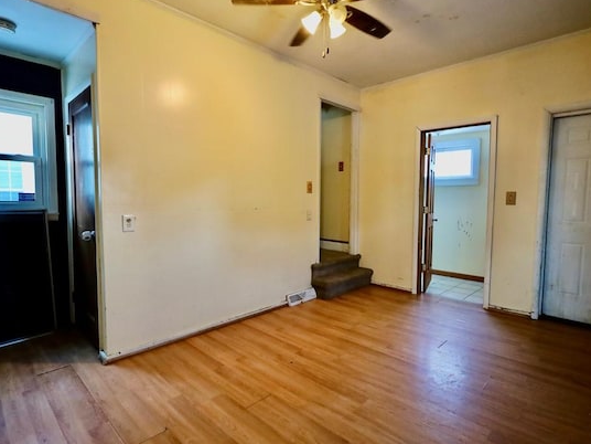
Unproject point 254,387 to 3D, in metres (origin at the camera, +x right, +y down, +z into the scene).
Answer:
(-0.27, 1.09, 2.12)

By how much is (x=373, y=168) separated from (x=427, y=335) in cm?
237

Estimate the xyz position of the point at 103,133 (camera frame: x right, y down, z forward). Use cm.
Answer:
(-138, -64, 234)

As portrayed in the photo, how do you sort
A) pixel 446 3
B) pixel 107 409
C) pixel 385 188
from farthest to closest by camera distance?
1. pixel 385 188
2. pixel 446 3
3. pixel 107 409

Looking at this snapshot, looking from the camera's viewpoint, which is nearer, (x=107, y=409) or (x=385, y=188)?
(x=107, y=409)

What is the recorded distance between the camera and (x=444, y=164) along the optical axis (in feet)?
17.1

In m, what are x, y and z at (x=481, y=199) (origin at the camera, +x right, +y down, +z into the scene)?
(2.88, -0.35, 4.82)

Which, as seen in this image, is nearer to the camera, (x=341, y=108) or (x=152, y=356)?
(x=152, y=356)

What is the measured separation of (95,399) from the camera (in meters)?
2.02

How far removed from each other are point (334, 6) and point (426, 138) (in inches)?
94.6

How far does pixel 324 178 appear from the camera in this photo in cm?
508

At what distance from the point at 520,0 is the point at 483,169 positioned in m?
2.85

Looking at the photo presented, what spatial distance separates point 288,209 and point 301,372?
6.01 ft

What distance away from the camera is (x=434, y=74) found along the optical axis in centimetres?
379

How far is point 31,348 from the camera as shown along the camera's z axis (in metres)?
2.68

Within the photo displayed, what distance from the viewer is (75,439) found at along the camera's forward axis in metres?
1.69

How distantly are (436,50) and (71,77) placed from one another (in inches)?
139

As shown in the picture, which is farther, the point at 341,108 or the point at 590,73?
the point at 341,108

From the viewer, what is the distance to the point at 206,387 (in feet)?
6.99

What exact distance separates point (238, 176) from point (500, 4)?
2.61 meters

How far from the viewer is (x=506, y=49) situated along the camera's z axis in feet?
10.6

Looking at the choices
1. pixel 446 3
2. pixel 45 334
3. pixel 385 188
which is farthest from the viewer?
pixel 385 188

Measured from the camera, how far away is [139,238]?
2.55 meters
